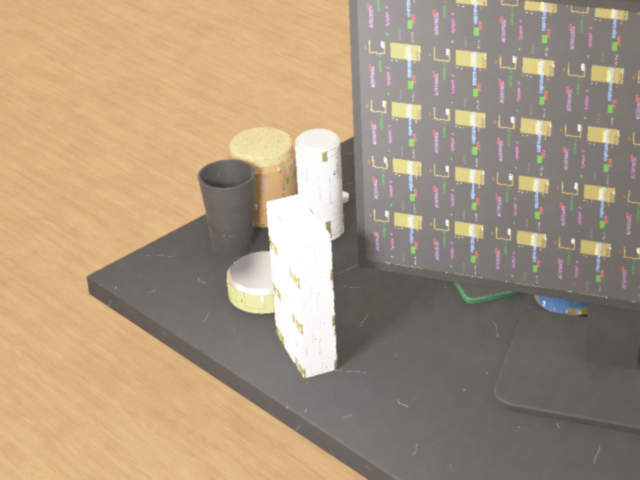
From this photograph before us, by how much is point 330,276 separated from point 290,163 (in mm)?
307

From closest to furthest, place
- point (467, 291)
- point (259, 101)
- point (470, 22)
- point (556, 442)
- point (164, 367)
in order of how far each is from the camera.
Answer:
point (470, 22)
point (556, 442)
point (467, 291)
point (164, 367)
point (259, 101)

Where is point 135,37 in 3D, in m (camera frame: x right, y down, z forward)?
(-0.495, -0.543, 4.048)

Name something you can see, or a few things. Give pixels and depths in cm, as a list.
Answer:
- box (302, 285): 155.7 cm
- can (321, 177): 178.3 cm

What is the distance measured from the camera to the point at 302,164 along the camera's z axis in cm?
178.2

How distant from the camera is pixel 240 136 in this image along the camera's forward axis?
1860 mm

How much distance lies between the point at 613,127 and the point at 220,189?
51.1cm

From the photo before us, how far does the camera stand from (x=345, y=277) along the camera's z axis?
1777mm

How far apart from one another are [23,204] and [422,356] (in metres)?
1.896

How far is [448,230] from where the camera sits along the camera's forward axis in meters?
1.564

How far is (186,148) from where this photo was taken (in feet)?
11.615

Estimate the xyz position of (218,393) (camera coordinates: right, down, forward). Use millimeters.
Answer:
(-187, 283, 2783)

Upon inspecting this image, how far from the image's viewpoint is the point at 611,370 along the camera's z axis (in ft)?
5.234

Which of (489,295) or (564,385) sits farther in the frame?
(489,295)

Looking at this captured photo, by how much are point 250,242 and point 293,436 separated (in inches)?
36.10

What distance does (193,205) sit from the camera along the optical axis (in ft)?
10.924

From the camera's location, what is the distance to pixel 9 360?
289.4cm

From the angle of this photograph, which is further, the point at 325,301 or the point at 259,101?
the point at 259,101
